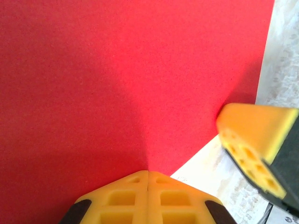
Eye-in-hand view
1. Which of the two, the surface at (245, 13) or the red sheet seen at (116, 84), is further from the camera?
the surface at (245, 13)
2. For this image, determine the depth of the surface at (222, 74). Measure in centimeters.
around 11.5 centimeters
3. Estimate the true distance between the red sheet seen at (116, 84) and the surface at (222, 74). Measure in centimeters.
around 7.6 centimeters
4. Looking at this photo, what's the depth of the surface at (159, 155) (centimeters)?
around 9.5 centimeters
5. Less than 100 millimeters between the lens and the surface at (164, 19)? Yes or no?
yes
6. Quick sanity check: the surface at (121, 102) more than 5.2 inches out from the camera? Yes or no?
no
